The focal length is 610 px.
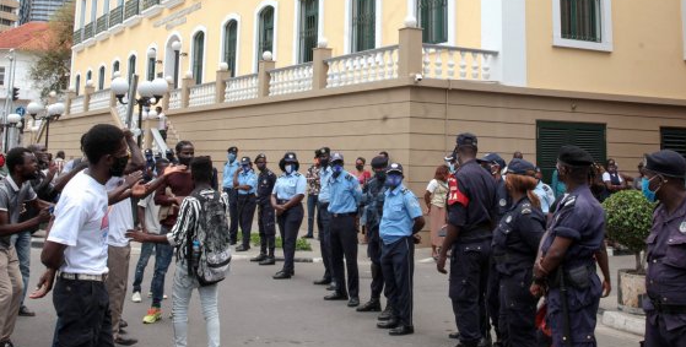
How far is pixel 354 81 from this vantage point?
14.8 m

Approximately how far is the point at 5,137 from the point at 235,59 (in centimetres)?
1814

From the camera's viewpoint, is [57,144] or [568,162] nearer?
[568,162]

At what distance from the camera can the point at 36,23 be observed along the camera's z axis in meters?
60.1

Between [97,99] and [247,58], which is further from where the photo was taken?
[97,99]

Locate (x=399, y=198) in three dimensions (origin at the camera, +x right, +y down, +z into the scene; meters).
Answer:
(0.63, 0.28, 6.85)

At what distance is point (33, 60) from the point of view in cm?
5347

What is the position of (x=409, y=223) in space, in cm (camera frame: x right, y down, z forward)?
(74, 56, 681)

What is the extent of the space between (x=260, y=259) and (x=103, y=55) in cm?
2641

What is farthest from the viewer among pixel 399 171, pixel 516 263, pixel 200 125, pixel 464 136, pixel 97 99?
pixel 97 99

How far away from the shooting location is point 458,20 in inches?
575

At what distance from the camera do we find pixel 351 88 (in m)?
14.6

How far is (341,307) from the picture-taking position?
796cm

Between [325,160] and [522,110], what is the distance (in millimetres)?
6304

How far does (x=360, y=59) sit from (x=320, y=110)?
5.73ft

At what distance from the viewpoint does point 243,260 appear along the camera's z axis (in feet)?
38.5

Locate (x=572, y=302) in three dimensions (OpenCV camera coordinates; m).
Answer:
(1.47, 0.83, 3.94)

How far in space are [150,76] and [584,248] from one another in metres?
27.1

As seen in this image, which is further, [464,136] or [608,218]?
[608,218]

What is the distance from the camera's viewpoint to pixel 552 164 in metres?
14.4

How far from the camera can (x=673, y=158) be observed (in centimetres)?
362

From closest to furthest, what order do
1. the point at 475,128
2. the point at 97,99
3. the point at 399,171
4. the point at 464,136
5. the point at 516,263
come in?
1. the point at 516,263
2. the point at 464,136
3. the point at 399,171
4. the point at 475,128
5. the point at 97,99

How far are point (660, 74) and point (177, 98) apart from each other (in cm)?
1583
